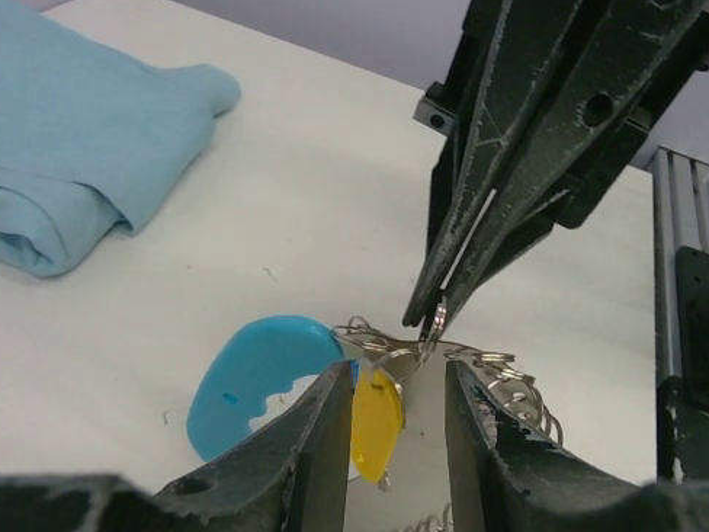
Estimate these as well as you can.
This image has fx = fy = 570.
Input: When the light-blue cloth at (66, 138) is dragged toward the photo's centre, which side of it trails, right or left?
Output: Left
Input: Suppose a toy car drives from the light-blue cloth at (66, 138) straight to the photo's left side. Does it have to cross the middle of the photo?
Output: No
